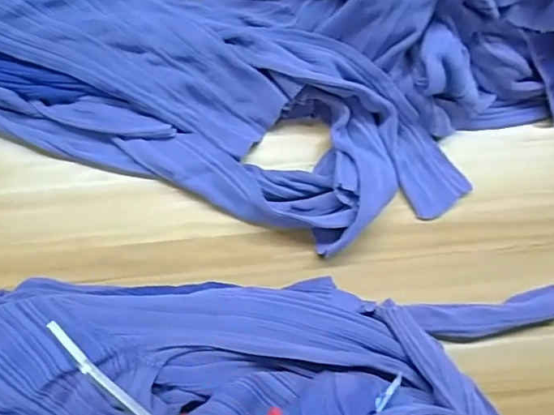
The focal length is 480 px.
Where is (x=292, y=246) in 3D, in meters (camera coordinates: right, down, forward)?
(0.014, 0.043, 0.555)

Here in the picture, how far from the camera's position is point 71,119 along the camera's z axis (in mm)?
526

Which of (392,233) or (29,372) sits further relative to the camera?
(392,233)

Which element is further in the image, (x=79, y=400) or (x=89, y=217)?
(x=89, y=217)

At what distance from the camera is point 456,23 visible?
55.4 centimetres

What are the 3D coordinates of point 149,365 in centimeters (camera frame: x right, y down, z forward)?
(-11.4, 14.1, 42.2)

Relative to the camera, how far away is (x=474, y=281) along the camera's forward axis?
0.632 meters

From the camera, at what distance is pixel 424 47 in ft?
1.809

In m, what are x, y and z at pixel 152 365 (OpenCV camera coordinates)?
(-0.112, 0.141, 0.422)

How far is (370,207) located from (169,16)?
312mm

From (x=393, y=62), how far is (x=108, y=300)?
0.398 meters

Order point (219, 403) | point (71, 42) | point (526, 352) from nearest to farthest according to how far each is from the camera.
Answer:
point (219, 403) → point (71, 42) → point (526, 352)

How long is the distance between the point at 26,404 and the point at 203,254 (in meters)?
0.231

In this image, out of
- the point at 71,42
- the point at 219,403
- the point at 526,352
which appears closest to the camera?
the point at 219,403

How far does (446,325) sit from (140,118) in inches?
15.60

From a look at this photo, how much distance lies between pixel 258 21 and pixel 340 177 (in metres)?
0.220

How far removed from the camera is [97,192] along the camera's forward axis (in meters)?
0.537

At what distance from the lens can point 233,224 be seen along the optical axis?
55.5 cm

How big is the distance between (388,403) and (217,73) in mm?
377

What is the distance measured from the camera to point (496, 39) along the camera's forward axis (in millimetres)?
599

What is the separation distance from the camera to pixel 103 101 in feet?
1.745

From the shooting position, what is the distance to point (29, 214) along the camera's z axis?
0.507m

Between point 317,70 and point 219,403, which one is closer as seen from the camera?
point 219,403
